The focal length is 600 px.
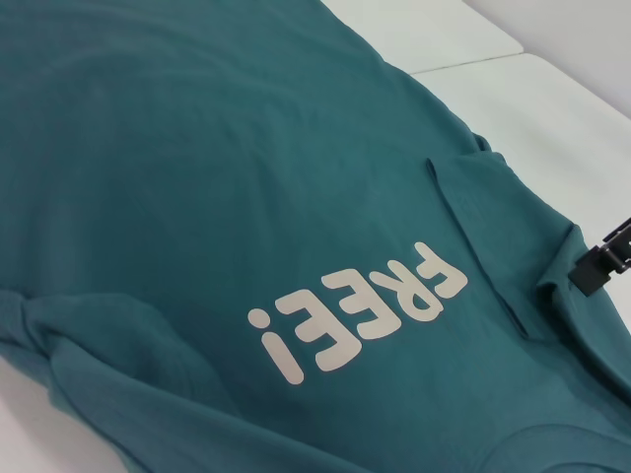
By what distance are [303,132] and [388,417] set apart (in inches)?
9.92

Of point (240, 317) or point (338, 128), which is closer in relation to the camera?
point (240, 317)

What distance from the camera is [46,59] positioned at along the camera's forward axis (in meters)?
0.443

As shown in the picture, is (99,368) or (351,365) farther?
(351,365)

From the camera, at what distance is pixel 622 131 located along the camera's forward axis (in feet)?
2.417

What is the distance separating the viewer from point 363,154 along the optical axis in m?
0.497

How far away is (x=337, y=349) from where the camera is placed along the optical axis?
0.344m

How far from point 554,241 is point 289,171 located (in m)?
0.222

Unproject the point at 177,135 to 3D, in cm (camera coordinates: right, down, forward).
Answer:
(-9.4, -7.6, 43.4)

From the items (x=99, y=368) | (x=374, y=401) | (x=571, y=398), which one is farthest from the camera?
(x=571, y=398)

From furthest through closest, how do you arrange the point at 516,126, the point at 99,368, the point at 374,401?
1. the point at 516,126
2. the point at 374,401
3. the point at 99,368

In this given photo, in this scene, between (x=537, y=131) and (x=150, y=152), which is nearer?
(x=150, y=152)

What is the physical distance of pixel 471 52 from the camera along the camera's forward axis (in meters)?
0.756

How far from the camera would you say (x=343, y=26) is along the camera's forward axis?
25.74 inches

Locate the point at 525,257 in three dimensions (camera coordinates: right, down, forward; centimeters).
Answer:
(16.6, 1.3, 46.5)

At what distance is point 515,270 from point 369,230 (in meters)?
0.116

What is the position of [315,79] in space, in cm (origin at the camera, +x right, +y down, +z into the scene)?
(0.6, -15.0, 55.8)

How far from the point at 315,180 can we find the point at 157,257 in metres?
0.148

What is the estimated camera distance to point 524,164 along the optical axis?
23.18 inches

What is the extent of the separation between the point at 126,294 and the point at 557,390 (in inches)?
10.55

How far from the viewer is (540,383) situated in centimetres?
38.0

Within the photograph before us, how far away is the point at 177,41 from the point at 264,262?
253 millimetres

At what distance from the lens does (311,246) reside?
0.398 metres
